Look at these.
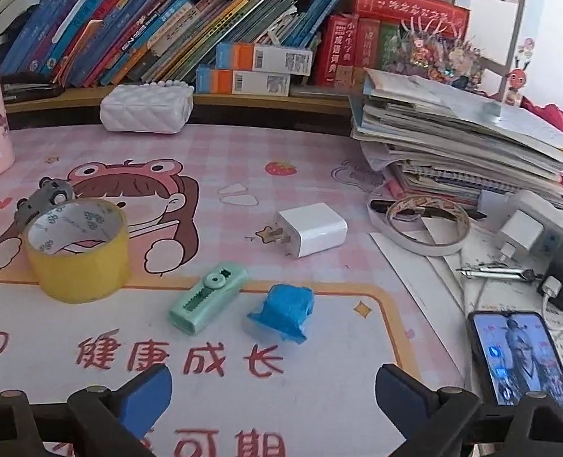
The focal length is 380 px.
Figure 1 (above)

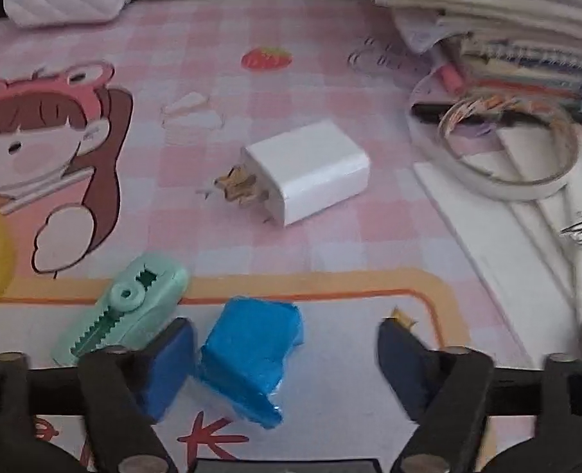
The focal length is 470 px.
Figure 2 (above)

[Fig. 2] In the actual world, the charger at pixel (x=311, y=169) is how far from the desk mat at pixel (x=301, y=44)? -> 7.5 in.
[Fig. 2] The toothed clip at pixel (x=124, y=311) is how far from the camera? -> 7.3 in.
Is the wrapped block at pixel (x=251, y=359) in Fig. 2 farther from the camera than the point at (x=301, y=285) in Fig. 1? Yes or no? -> No.
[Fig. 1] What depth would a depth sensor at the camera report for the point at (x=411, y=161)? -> 17.3 in.
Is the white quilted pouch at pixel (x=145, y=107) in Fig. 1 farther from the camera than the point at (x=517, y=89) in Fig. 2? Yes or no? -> Yes.
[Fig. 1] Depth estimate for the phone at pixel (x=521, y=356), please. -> 9.6 in.
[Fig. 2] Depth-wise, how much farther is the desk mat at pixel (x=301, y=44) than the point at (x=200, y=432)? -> 8.0 in.
